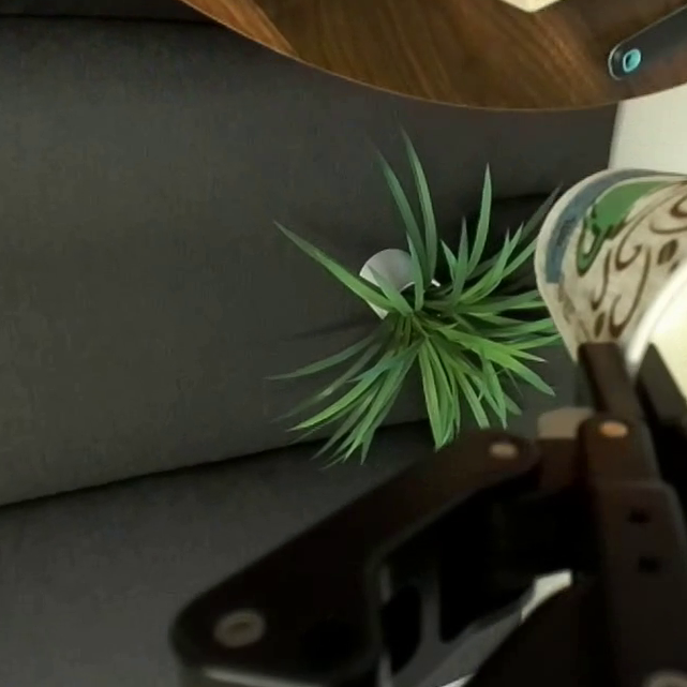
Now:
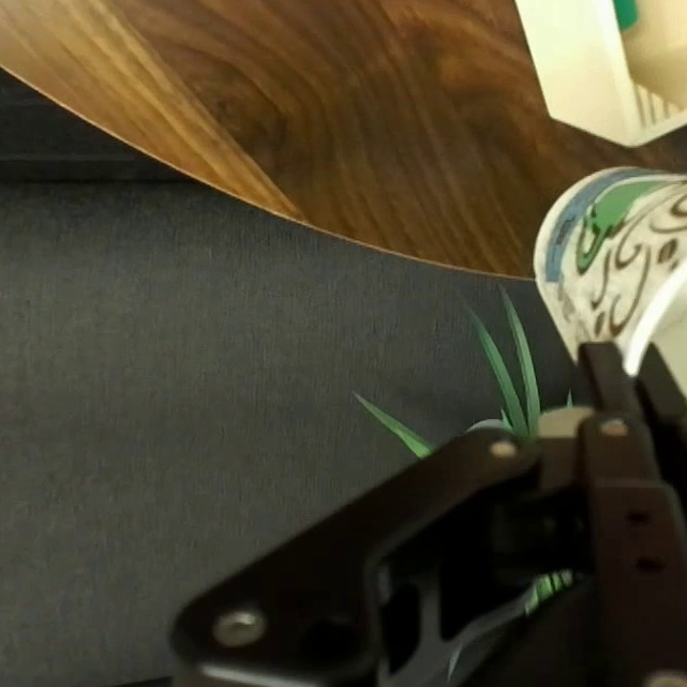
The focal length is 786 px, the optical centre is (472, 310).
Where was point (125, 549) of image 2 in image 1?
[59, 370]
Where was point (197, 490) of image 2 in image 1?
[124, 315]
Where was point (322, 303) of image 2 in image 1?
[234, 140]
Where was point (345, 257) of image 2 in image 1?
[255, 96]
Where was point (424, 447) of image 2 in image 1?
[340, 267]
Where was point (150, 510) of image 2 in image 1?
[80, 334]
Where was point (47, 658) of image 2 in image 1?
out of view
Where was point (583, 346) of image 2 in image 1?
on the gripper
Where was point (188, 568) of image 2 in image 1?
[119, 386]
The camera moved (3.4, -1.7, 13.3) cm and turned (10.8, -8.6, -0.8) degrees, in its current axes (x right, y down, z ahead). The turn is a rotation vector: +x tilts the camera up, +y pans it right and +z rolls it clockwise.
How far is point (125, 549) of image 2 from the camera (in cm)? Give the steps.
Same point in image 1: (59, 370)
Lens distortion: small
Corrected for the turn = (59, 370) rotated by (-10.8, 8.6, 0.8) degrees = (188, 509)
Disparity in x = 188 - 125 = 63 px
Pixels from centre = 188 - 472 = -284 px
Depth = (focal length · move right - pixels from centre · move ahead) / disparity = (786 · 3.4 - (-284) · 13.3) / 63 = (2672.4 - (-3777.2)) / 63 = 6449.6 / 63 = 102.4 cm
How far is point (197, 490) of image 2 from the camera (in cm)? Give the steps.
Same point in image 1: (124, 315)
Lens distortion: small
Corrected for the turn = (124, 315) rotated by (-10.8, 8.6, 0.8) degrees = (252, 457)
Disparity in x = 252 - 197 = 55 px
Pixels from centre = 252 - 472 = -220 px
Depth = (focal length · move right - pixels from centre · move ahead) / disparity = (786 · 3.4 - (-220) · 13.3) / 55 = (2672.4 - (-2926)) / 55 = 5598.4 / 55 = 101.8 cm
